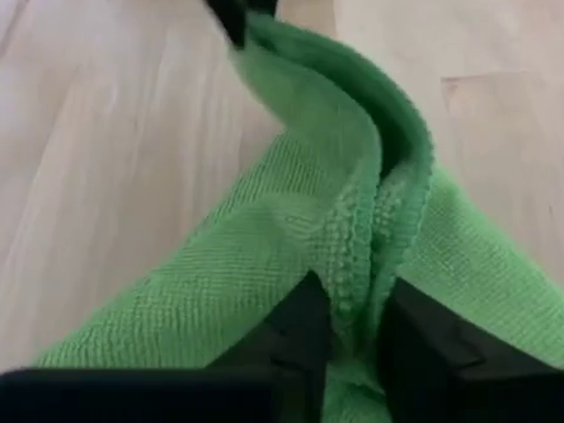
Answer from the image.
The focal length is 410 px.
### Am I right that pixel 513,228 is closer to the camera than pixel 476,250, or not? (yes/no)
No.

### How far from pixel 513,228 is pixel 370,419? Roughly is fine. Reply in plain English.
The distance from pixel 370,419 to pixel 513,228 is 91 mm.

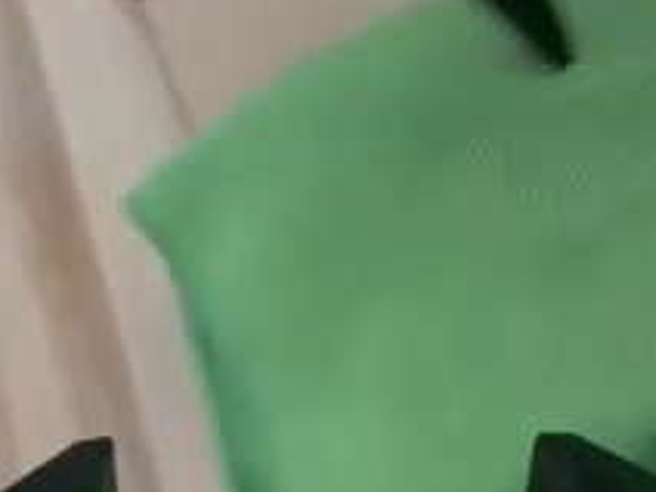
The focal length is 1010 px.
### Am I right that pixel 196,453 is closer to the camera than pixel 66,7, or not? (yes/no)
Yes.

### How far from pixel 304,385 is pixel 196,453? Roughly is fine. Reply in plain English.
The distance from pixel 196,453 to pixel 304,385 is 43 mm.

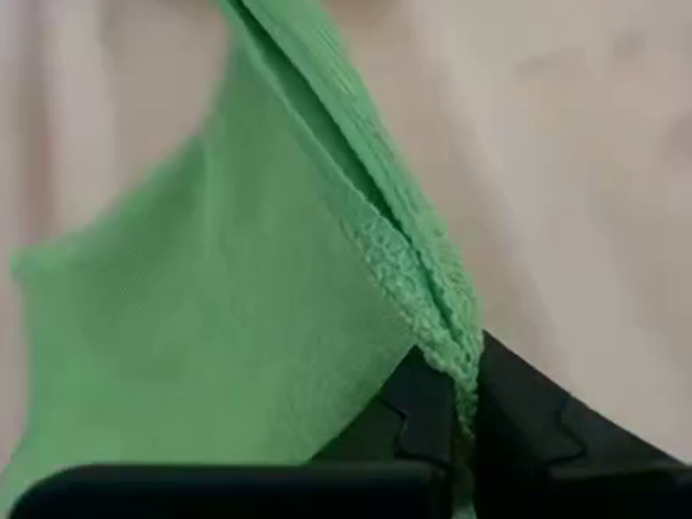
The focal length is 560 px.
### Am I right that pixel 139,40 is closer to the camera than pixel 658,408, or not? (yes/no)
No.

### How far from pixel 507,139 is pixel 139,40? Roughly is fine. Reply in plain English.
The distance from pixel 139,40 to pixel 507,139 is 232 mm.

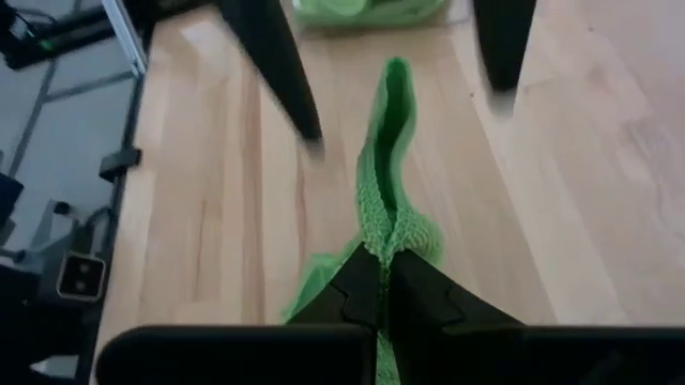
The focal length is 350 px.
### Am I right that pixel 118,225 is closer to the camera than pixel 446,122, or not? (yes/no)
No.

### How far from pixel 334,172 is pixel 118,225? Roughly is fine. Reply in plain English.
The distance from pixel 118,225 to pixel 334,172 is 264 mm.

